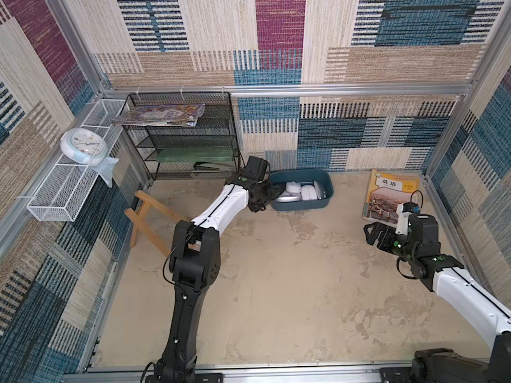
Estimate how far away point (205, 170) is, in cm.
110.1
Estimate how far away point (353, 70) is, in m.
0.93
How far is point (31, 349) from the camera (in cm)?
68.0
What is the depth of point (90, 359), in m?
0.81
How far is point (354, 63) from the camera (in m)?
0.91
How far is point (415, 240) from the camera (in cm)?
68.2
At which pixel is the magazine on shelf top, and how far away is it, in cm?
(160, 112), 91.8 cm
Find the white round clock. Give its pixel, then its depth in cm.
(84, 145), 76.2 cm
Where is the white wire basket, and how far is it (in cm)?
(88, 144), 76.7 cm
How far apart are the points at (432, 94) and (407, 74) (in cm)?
13.1
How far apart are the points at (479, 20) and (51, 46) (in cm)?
114.6
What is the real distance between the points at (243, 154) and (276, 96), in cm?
27.6
